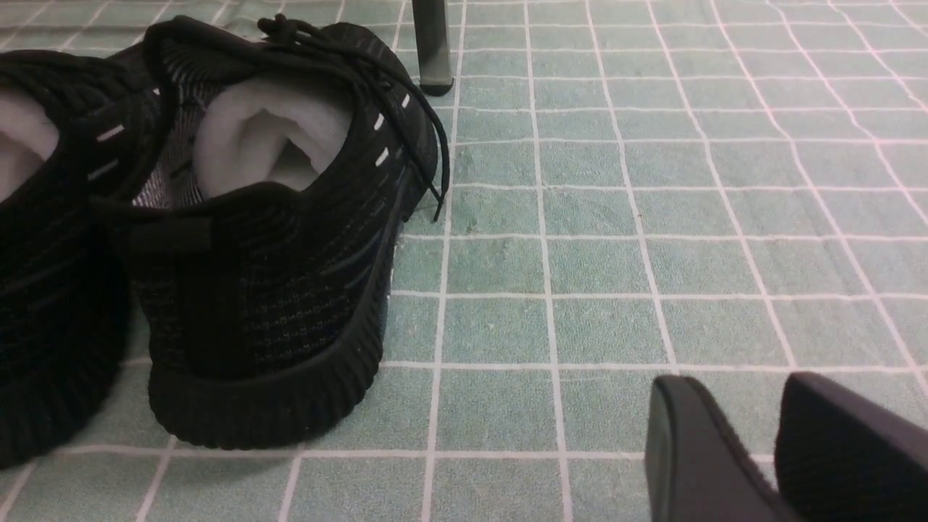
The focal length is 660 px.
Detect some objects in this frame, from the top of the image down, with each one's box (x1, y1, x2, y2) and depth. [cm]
black shoe: [95, 17, 448, 449]; 19.8 cm
black shoe: [0, 49, 160, 468]; 25.2 cm
white sock: [193, 75, 353, 198]; 27.7 cm
white sock: [0, 86, 59, 201]; 25.1 cm

